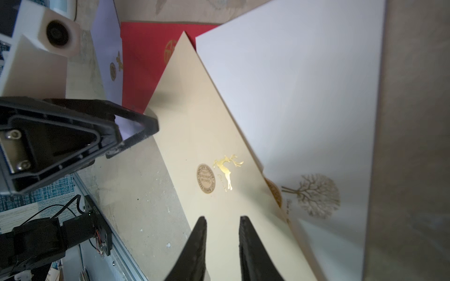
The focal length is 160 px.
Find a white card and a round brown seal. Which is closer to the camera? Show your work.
White card: at (292, 97), depth ≈ 9.1 cm
Round brown seal: at (206, 178), depth ≈ 14.5 cm
Comparison: 9.1 < 14.5
Answer: white card
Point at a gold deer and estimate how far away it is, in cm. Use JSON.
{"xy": [226, 171], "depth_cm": 12.9}
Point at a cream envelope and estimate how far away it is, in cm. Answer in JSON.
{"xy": [194, 116], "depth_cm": 14.3}
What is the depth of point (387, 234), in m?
0.07
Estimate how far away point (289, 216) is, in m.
0.10
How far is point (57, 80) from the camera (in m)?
0.14
